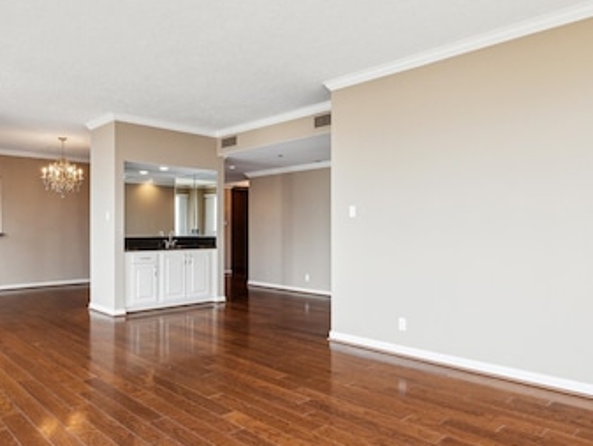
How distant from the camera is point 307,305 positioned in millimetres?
7149

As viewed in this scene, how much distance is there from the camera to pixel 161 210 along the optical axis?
282 inches

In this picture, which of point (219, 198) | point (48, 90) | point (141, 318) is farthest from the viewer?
point (219, 198)

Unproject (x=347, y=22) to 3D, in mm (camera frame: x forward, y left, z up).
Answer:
(3480, -374, 1489)

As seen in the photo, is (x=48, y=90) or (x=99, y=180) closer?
(x=48, y=90)

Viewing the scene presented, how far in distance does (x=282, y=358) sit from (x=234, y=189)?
301 inches

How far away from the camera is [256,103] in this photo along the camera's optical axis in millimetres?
5635

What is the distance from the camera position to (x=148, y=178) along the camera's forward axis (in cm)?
693

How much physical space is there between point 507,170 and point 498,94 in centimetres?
61

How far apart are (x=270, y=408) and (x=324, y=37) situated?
112 inches

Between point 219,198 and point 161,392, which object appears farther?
point 219,198

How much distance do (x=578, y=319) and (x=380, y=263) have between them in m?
1.67

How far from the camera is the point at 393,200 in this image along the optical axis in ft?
14.3

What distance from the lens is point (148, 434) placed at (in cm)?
256

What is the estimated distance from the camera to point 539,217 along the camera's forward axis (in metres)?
3.48

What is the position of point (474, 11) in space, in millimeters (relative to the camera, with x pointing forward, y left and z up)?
(3343, -1255, 1492)

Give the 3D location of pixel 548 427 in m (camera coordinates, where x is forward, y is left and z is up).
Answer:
(2.74, -1.50, -1.23)

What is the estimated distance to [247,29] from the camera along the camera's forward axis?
11.7ft

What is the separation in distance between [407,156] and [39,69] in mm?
3591

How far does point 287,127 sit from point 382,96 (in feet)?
6.63

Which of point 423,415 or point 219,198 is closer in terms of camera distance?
point 423,415

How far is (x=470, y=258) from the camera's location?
3821mm

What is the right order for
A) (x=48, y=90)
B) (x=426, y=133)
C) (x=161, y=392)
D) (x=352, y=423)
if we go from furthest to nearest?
(x=48, y=90) → (x=426, y=133) → (x=161, y=392) → (x=352, y=423)
